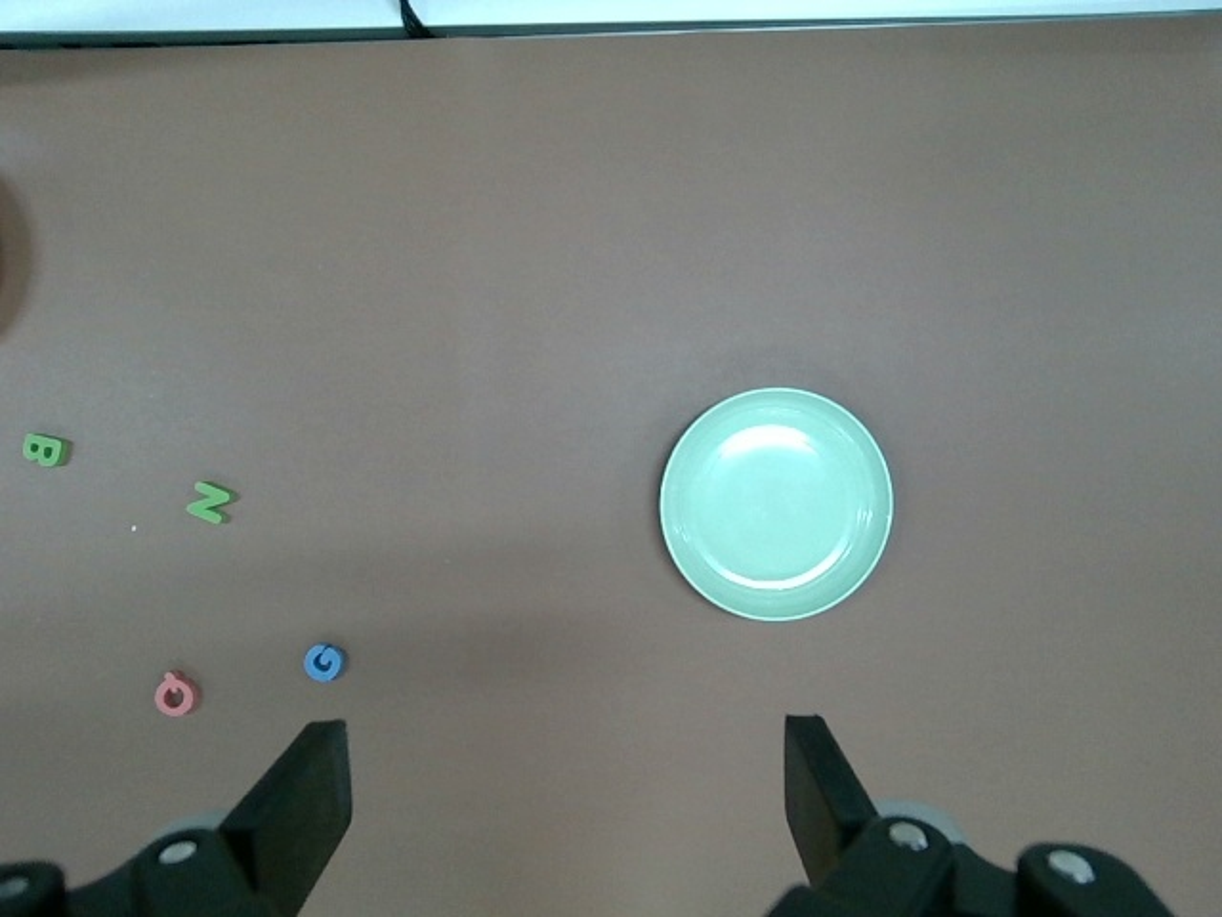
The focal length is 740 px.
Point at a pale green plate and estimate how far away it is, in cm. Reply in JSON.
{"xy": [778, 501], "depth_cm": 64.2}
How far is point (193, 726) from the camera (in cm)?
64.5
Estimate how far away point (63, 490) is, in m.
0.639
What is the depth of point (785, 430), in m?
0.640
